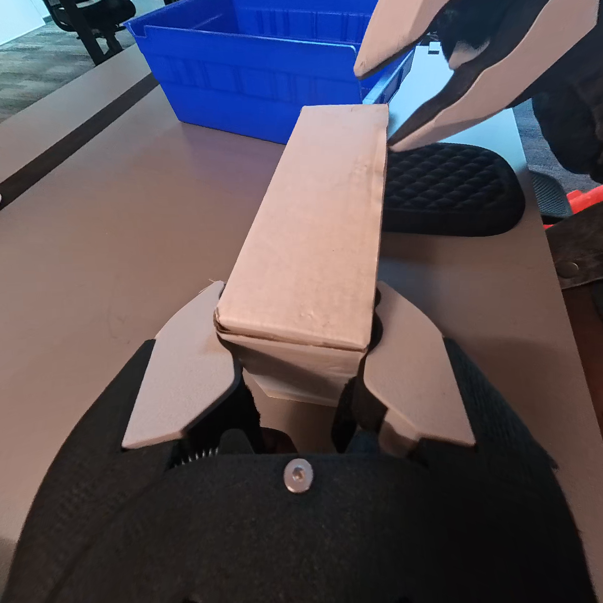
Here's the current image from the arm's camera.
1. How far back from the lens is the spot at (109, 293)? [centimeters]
The distance between the lens and the spot at (109, 293) is 22.0 cm.
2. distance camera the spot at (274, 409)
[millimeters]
The spot at (274, 409) appears at a camera distance of 164 mm.
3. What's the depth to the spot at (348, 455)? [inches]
The spot at (348, 455) appears at a camera distance of 2.1 in.
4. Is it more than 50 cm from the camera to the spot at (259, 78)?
no
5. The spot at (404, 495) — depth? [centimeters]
The range from the camera to the spot at (404, 495) is 4.7 cm.
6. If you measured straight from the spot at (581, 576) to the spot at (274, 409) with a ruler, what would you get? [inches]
The distance separating the spot at (581, 576) and the spot at (274, 409) is roughly 5.6 in.
